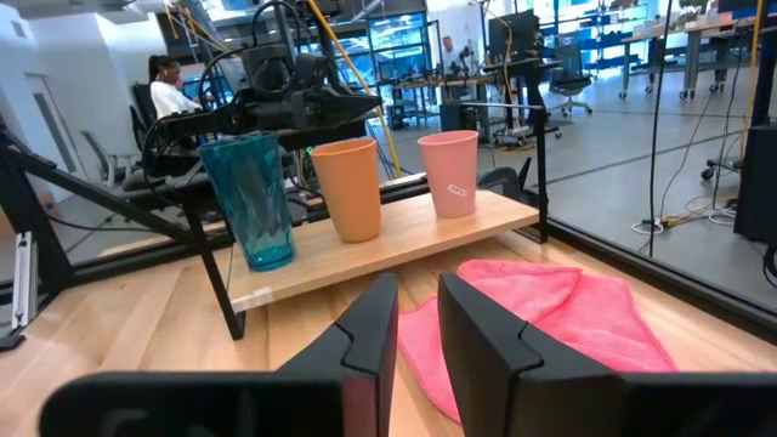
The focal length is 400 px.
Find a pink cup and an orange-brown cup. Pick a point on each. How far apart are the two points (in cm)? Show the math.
Pink cup: at (449, 147), depth ≈ 51.2 cm
Orange-brown cup: at (346, 158), depth ≈ 46.9 cm
Difference in the image plane ≈ 13.2 cm
Depth difference = 51.2 − 46.9 = 4.3 cm
Distance = √(difference in the image plane² + depth difference²) = √(13.2² + 4.3²) = 13.9 cm
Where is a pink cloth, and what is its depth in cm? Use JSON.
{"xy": [576, 304], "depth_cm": 38.0}
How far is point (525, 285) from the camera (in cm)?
40.9
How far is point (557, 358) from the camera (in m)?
0.06
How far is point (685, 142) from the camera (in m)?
3.43
